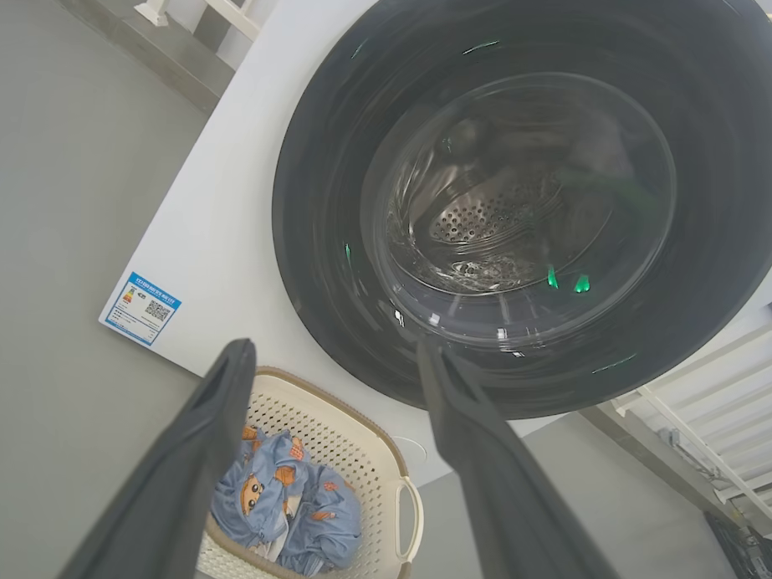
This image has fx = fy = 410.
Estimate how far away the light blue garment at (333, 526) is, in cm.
49.7
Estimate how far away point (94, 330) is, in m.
0.54
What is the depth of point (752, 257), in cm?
36.7
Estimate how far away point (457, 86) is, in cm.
34.4
